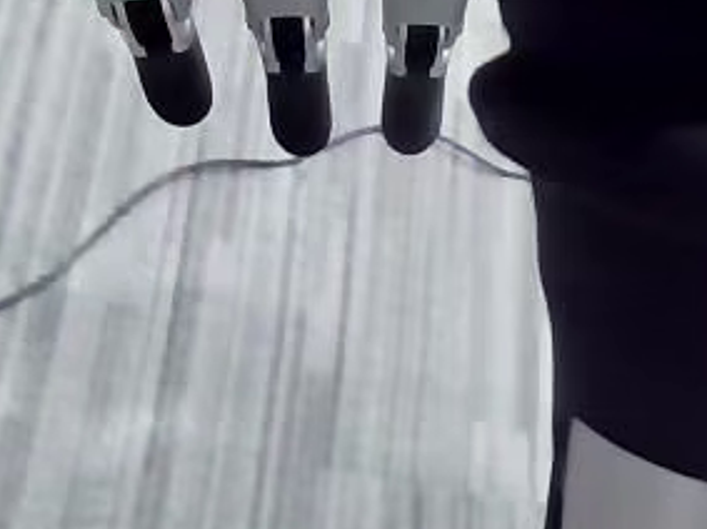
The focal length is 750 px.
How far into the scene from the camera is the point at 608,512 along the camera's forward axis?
0.417 feet

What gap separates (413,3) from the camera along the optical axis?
4.84 inches

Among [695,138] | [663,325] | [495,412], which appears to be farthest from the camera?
[495,412]

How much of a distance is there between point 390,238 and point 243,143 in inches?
7.00

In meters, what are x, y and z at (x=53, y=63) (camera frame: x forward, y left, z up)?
(0.643, 0.240, 0.164)

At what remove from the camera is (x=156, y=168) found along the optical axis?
2.221ft

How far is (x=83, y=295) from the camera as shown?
634 mm

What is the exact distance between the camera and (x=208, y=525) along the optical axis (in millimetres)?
643

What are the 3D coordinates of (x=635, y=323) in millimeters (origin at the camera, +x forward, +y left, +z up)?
(95, -37, -8)

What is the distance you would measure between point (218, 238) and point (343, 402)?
7.59 inches

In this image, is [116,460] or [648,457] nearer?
[648,457]

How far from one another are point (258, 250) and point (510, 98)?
65.8 cm

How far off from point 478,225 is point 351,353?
0.721ft

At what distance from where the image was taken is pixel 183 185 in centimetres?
69.3

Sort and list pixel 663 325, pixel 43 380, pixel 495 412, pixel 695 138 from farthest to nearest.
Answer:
pixel 495 412 > pixel 43 380 > pixel 663 325 > pixel 695 138

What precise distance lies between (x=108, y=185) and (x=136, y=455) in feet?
0.723

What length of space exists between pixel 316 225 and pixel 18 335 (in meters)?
0.271

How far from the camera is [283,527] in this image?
2.206 feet

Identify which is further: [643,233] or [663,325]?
[663,325]

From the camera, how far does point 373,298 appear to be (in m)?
0.760

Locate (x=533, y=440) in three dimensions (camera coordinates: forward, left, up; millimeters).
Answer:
(830, -202, -197)

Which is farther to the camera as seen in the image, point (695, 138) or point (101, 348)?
point (101, 348)

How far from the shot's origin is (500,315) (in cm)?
83.7
